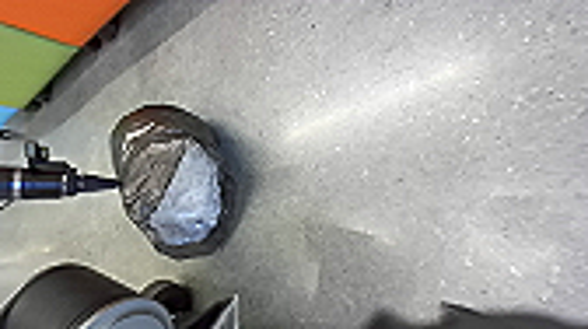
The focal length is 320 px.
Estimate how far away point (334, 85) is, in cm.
63.7
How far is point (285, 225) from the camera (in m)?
0.68
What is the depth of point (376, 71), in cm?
59.1
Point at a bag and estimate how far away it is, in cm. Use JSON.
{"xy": [148, 176], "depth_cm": 61.2}
